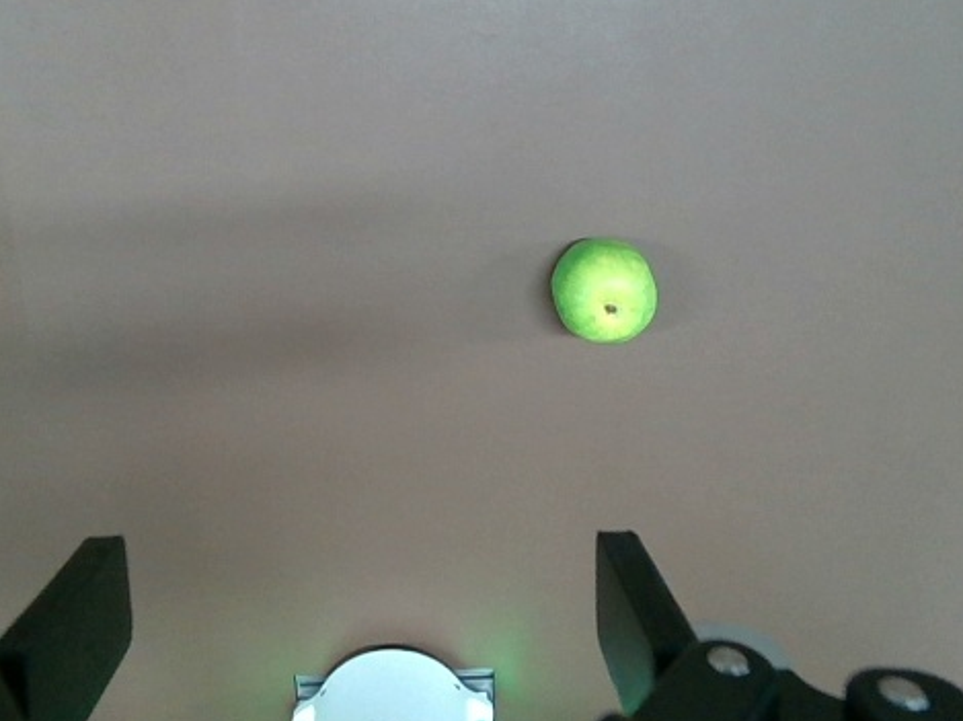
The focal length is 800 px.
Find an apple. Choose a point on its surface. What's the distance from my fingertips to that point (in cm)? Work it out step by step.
Where the fingertips would meet: pixel (362, 549), depth ≈ 16.4 cm
Apple: pixel (604, 288), depth ≈ 58.5 cm
Forward = object depth - fingertip depth = 58.5 - 16.4 = 42.1 cm
Right of the fingertips ≈ 15.0 cm
Down from the fingertips ≈ -3.9 cm
Total distance = sqrt(forward^2 + right^2 + down^2) = sqrt(42.1^2 + 15.0^2 + (-3.9)^2) = 44.9 cm
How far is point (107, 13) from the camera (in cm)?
60.1
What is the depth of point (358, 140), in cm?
62.4
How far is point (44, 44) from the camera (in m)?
0.61
